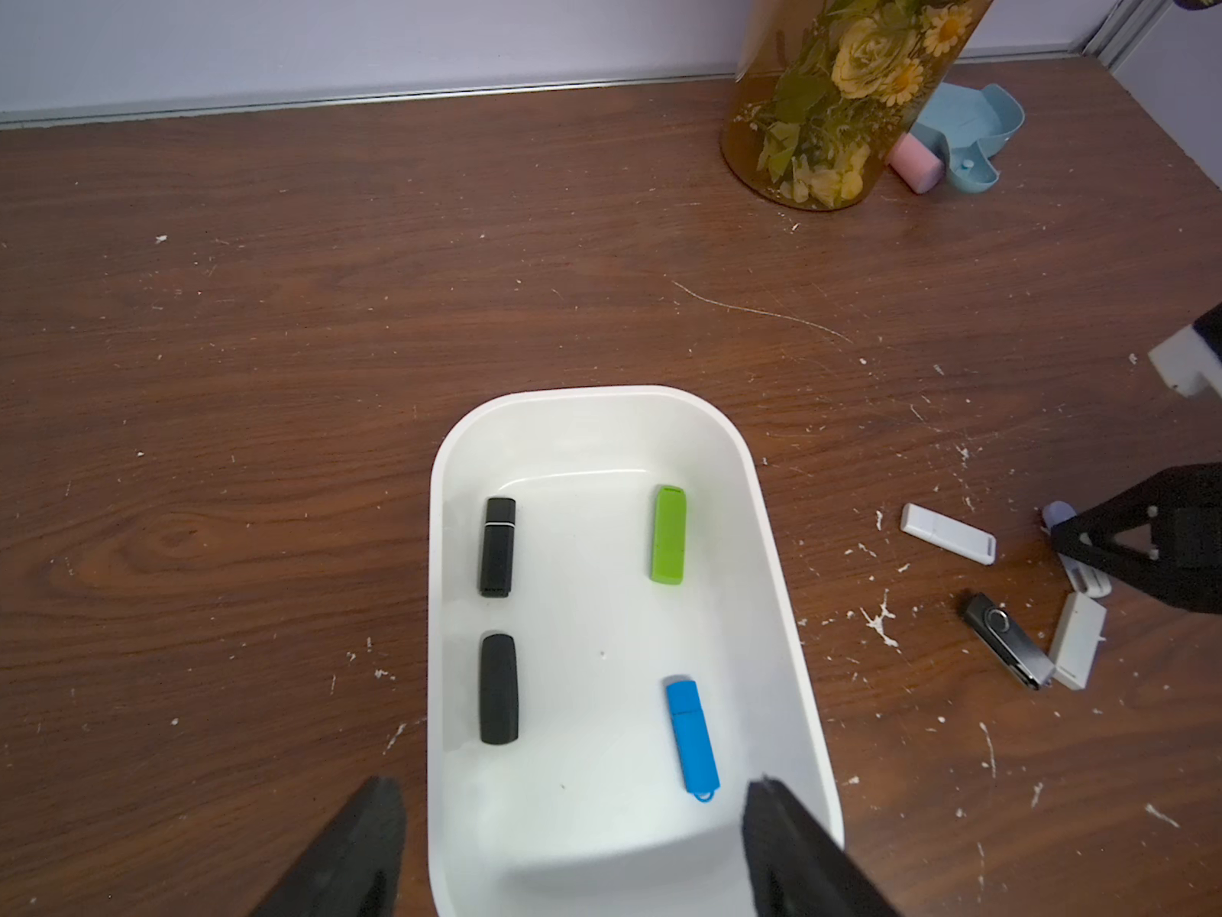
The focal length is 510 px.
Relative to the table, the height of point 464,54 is 0.9 inches.
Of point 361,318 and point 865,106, point 361,318 is lower.
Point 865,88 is 3.6 inches above the table.
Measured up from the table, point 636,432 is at 1.1 inches.
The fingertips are 7.6 inches off the table.
